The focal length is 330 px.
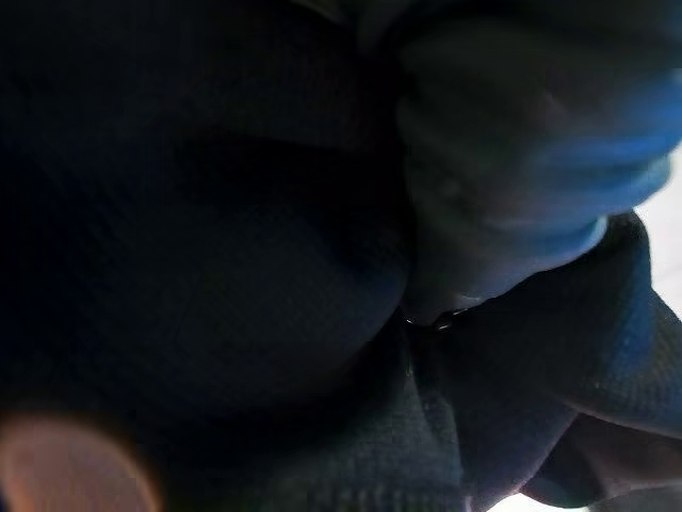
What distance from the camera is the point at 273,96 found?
0.201 ft

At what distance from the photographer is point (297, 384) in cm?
6.3

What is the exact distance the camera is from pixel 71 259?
0.053 m

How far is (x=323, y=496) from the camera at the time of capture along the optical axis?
53 millimetres

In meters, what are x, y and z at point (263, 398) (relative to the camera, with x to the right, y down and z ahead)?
(-0.016, 0.023, 0.061)

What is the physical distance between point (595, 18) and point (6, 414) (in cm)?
9.2

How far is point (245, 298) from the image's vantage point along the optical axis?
0.197ft

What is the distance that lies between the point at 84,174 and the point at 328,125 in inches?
1.66

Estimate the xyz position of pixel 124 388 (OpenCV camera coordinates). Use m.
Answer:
(-0.036, 0.018, 0.053)

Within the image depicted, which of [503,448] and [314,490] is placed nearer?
[314,490]

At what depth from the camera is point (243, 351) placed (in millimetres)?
59

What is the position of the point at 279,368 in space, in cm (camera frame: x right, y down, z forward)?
(-1.3, 1.7, 6.1)

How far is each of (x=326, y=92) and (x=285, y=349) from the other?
0.049m

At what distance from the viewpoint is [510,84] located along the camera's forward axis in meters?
0.046

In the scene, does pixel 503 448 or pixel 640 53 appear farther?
pixel 503 448

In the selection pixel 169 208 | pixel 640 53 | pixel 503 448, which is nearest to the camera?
pixel 640 53

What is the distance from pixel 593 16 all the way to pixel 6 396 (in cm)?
9.1

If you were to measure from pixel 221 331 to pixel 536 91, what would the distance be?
0.201ft

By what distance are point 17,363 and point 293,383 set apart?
0.042m

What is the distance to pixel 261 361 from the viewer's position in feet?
0.198

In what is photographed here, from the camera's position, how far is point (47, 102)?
0.166 ft

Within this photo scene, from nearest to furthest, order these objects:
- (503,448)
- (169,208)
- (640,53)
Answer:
(640,53) < (169,208) < (503,448)
